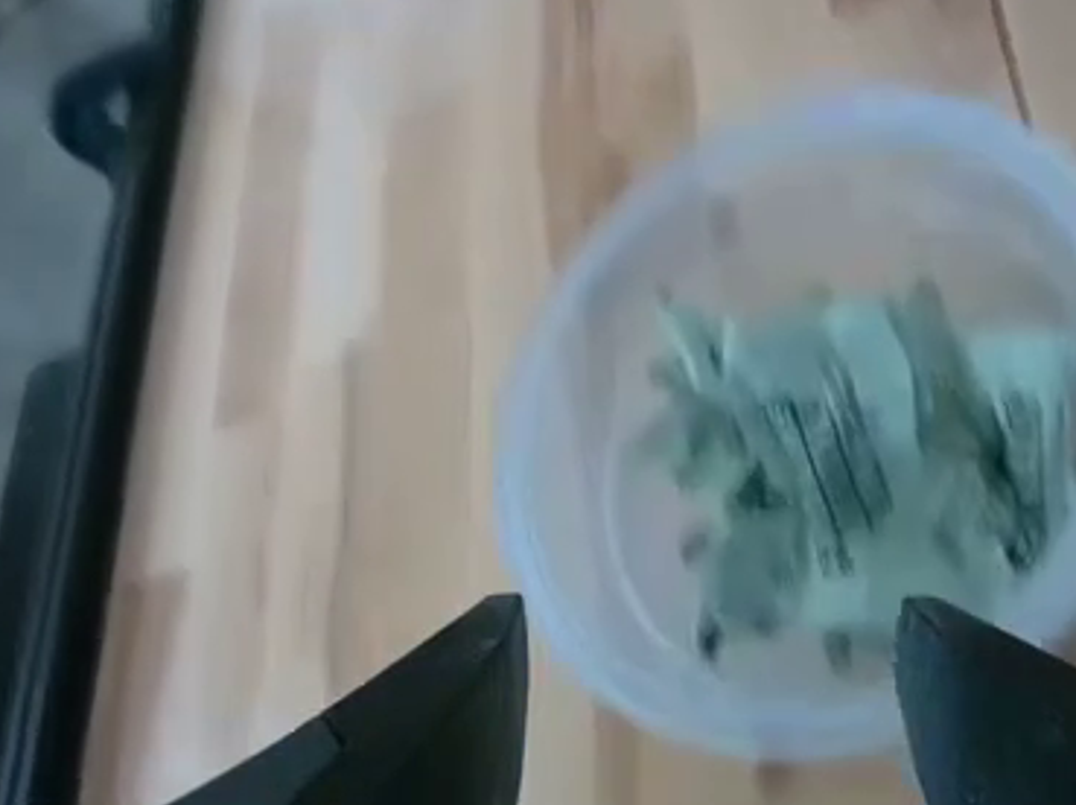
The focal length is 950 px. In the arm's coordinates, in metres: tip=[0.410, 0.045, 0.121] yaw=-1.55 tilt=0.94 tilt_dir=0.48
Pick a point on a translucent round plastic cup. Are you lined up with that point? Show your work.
Translucent round plastic cup: at (885, 188)
Spot straight below the gripper: (800, 683)
Offset right in the image ≈ 0.022 m
Offset up in the image ≈ 0.080 m
Image right, in the arm's axes = (cos(yaw), sin(yaw)) = (cos(-1.55), sin(-1.55)) = (0.021, -1.000)
Image up, in the arm's axes = (-sin(yaw), cos(yaw)) = (1.000, 0.021)
Move = offset right × image right + offset up × image up = 0.022 × (0.021, -1.000) + 0.080 × (1.000, 0.021) = (0.080, -0.020) m
Goal = tip + move = (0.410, 0.045) + (0.080, -0.020) = (0.490, 0.025) m
Distance to move = √(0.080² + (-0.020)²) = 0.082 m
Lined up (within 0.02 m)? 0.082 ≥ 0.02, so no
